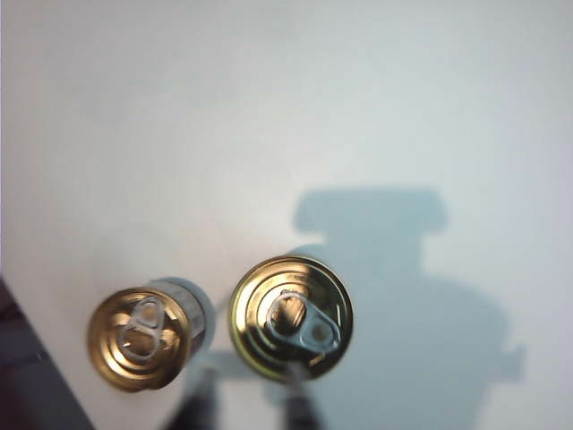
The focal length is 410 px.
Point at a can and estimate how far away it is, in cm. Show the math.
Location: (291, 306)
Opposite edges: (229, 318), (352, 318)
Size in the image = 352 - 229 = 123 px
True size ≈ 5.2 cm
Distance = focal length · true size / size in the image = 410 · 5.2 / 123 = 17.3 cm
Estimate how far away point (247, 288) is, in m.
0.17
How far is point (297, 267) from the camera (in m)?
0.17
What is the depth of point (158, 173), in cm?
24.5
